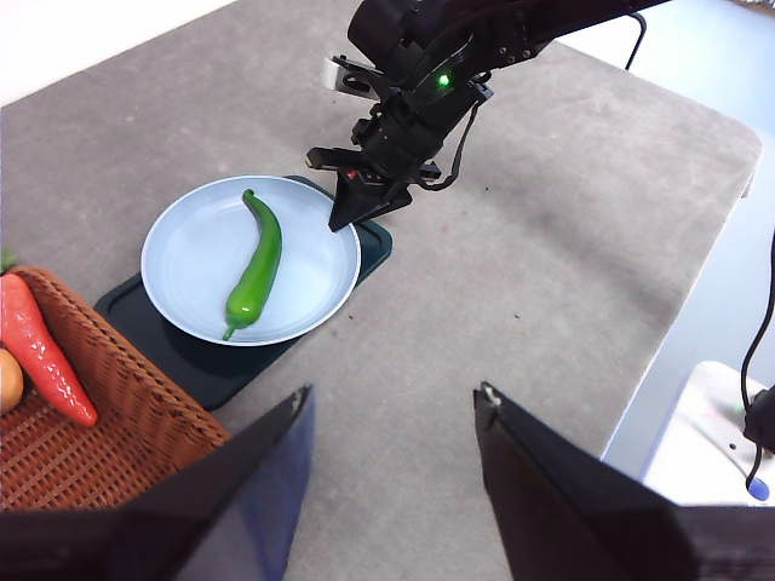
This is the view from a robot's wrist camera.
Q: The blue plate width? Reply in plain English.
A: The width of the blue plate is 20.5 cm.
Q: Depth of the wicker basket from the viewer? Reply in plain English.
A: In this image, the depth of the wicker basket is roughly 42.4 cm.
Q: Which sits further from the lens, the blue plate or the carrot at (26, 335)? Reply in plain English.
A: Comparing the blue plate and the carrot at (26, 335), the more distant object is the blue plate.
